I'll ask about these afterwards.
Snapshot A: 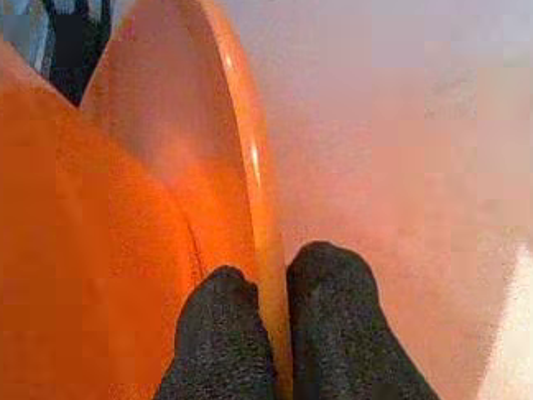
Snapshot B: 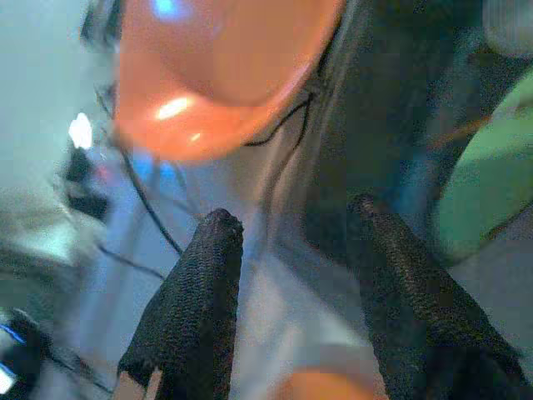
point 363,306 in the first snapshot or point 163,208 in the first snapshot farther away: point 163,208 in the first snapshot
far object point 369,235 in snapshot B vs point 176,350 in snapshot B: point 369,235 in snapshot B
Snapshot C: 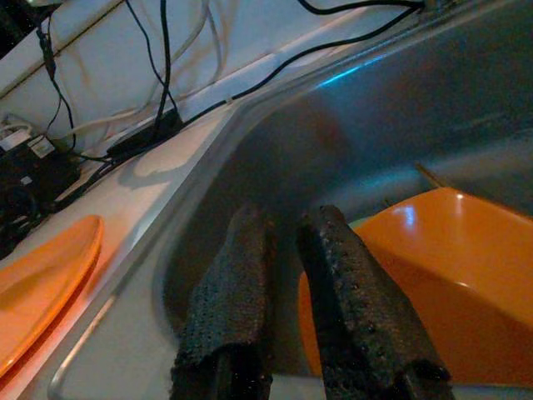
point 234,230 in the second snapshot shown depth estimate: 8.9 cm
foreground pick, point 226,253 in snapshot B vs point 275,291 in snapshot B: point 226,253 in snapshot B
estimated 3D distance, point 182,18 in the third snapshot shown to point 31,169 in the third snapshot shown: 39.9 cm
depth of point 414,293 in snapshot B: 6.4 cm
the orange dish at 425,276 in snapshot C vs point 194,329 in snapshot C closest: point 194,329 in snapshot C
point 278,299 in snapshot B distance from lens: 39.0 cm
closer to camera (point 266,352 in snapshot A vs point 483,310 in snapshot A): point 266,352 in snapshot A
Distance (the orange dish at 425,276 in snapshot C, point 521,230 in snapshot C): 8.5 cm
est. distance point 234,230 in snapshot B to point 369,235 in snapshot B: 3.5 cm
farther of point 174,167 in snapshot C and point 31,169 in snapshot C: point 31,169 in snapshot C
